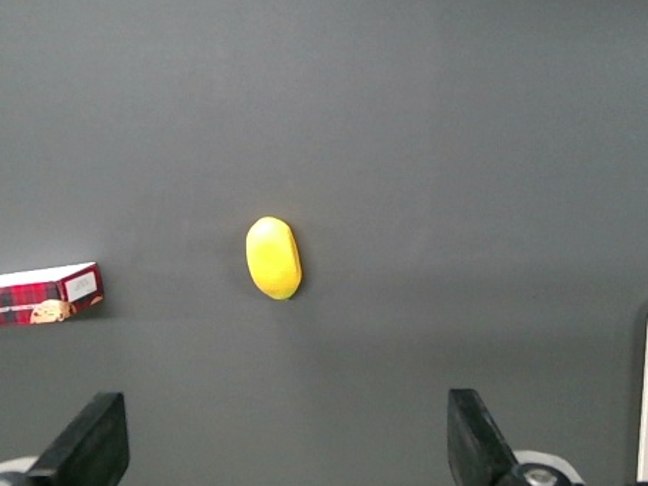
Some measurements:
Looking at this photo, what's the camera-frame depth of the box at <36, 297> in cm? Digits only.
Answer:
51.2
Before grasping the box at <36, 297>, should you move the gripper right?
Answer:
Nope
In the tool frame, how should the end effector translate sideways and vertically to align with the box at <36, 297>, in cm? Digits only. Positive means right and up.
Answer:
[-25.3, -8.1]
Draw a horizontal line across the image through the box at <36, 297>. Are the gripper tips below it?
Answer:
Yep
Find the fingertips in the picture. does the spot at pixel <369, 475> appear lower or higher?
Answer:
Lower
